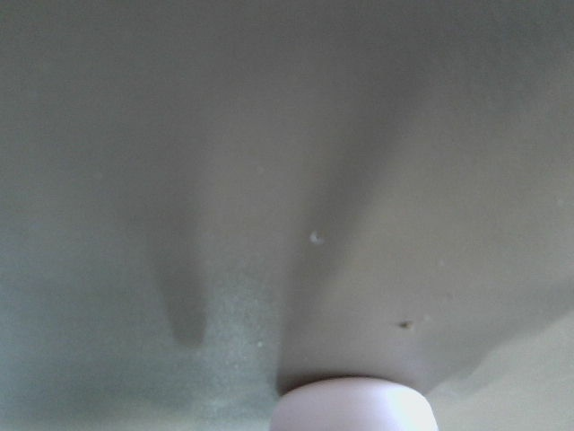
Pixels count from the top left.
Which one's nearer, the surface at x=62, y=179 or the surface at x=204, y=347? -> That's the surface at x=62, y=179.
